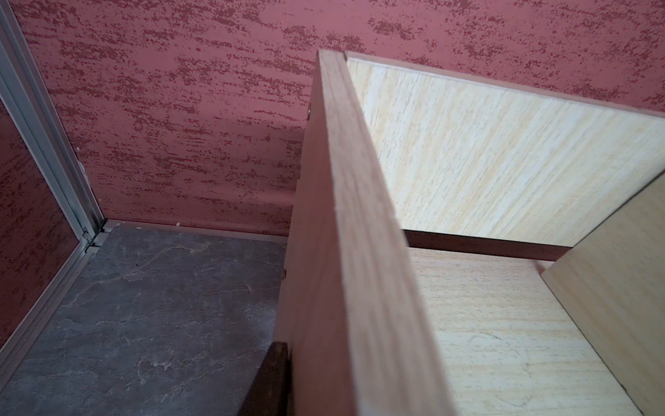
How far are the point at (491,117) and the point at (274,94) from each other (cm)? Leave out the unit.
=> 28.9
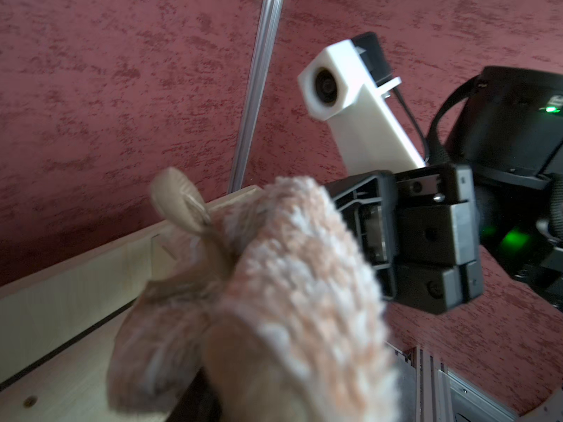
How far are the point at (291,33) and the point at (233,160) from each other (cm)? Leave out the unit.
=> 37.3
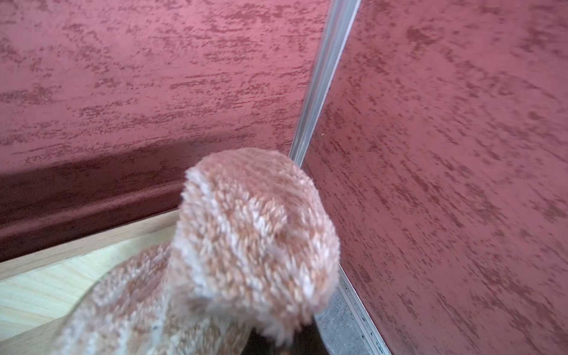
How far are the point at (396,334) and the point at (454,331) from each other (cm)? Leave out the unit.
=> 15.7
